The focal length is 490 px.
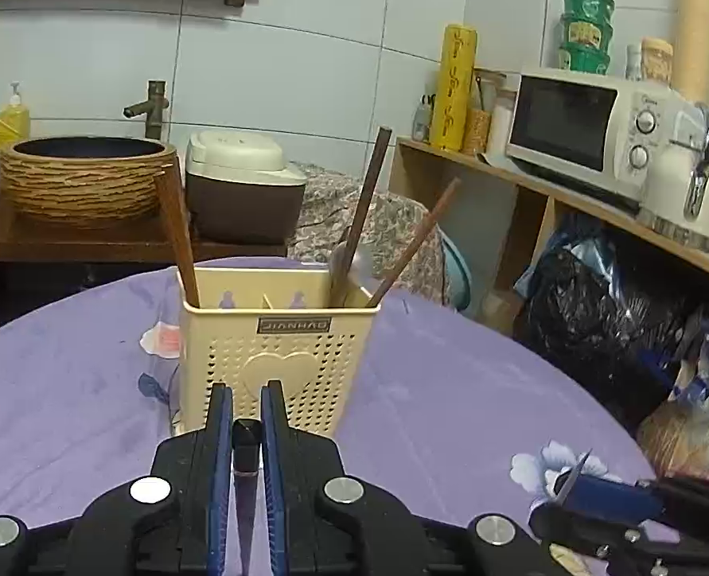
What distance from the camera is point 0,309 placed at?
0.94 m

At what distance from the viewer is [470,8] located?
138.2cm

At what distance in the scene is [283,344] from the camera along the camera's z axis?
1.112ft

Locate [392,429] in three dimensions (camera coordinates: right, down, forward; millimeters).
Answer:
(42, 140, 476)

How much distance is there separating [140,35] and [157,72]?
0.11 meters

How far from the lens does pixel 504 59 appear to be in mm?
1285

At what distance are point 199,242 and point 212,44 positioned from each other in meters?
0.62

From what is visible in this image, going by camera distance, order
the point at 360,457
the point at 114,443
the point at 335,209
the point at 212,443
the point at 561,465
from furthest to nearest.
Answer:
the point at 335,209
the point at 561,465
the point at 360,457
the point at 114,443
the point at 212,443

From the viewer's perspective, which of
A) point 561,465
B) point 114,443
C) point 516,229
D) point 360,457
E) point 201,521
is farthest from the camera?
point 516,229

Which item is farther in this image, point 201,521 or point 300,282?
point 300,282

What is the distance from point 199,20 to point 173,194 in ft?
3.56

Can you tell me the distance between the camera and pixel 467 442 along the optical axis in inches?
18.78

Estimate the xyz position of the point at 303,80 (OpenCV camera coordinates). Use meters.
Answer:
(-0.125, -0.583, 1.287)

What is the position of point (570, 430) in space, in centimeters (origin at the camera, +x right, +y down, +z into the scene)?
(26.2, 16.5, 52.3)

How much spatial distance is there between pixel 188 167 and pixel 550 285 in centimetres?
73.3

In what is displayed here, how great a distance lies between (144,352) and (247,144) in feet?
1.66

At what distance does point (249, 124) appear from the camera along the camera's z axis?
4.169 feet

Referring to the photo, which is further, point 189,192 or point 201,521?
point 189,192

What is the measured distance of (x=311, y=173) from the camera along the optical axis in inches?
46.14

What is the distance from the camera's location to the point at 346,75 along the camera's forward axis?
133.4cm

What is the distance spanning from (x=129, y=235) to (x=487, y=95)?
1.03 metres

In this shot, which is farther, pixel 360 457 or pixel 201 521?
pixel 360 457

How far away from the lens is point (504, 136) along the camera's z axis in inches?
48.06
